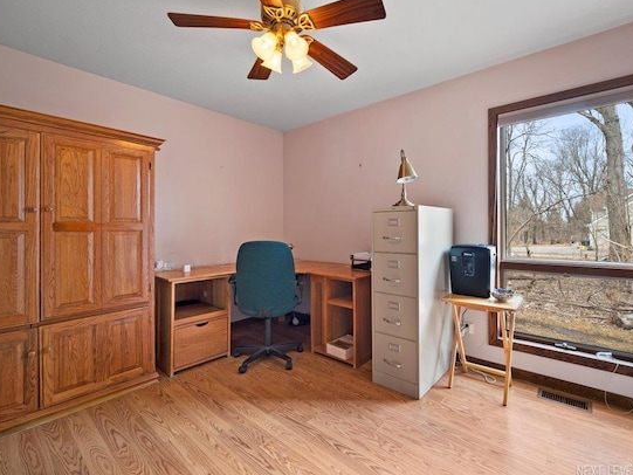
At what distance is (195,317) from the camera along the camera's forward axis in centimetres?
261

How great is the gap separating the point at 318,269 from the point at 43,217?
6.70 feet

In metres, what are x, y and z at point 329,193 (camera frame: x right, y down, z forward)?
(0.18, -0.54, 3.60)

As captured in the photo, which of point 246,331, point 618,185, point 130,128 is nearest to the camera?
point 618,185

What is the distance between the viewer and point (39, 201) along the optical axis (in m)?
1.95

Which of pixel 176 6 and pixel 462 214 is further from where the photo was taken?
pixel 462 214

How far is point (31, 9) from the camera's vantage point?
194cm

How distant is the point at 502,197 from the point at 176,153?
319 cm

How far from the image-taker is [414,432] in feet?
5.54

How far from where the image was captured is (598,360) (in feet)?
6.08

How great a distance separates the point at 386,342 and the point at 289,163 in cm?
280

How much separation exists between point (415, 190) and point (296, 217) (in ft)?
5.87

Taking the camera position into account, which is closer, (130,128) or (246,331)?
(130,128)

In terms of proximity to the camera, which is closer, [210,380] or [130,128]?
[210,380]

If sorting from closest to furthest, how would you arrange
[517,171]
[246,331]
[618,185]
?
[618,185] < [517,171] < [246,331]

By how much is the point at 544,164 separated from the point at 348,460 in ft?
8.11

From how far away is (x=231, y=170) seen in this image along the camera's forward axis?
365cm

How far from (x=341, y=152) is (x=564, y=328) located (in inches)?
107

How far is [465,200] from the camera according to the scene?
2449 millimetres

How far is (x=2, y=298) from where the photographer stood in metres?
1.85

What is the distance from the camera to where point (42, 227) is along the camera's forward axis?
6.43 ft

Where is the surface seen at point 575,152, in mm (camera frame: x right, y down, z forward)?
(1936, -633, 2013)

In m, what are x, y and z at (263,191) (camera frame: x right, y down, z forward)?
(-0.69, -0.62, 4.00)
